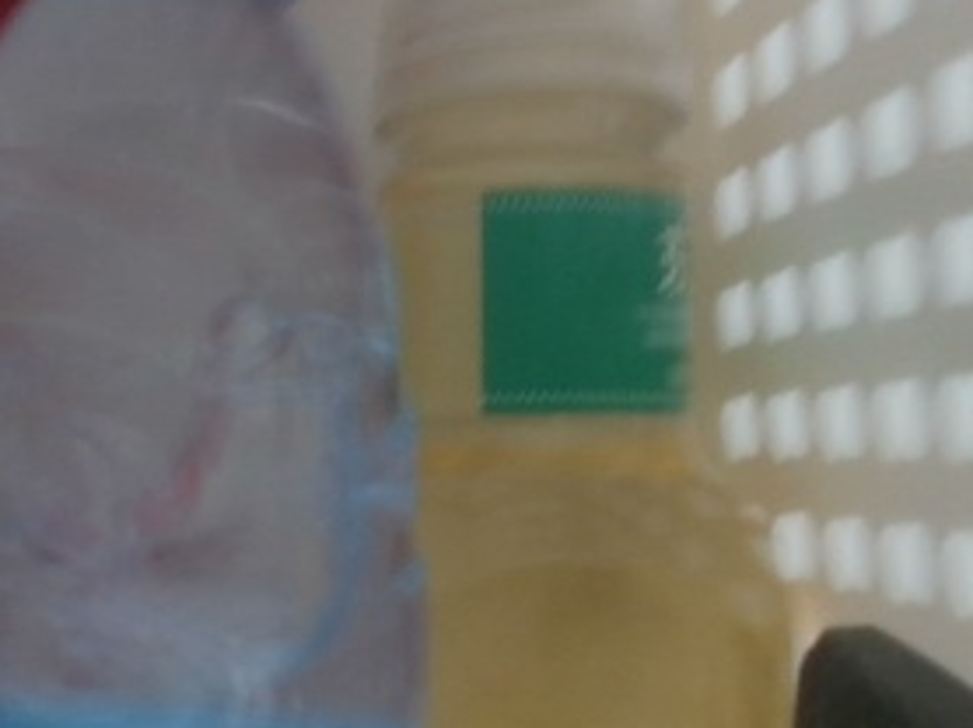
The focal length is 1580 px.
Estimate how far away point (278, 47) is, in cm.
18.5
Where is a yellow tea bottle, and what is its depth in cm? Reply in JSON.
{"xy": [610, 645], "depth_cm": 18.5}
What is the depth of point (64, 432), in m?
0.153
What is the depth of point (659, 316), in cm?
19.7
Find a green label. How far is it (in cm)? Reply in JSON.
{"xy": [589, 327], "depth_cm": 19.3}
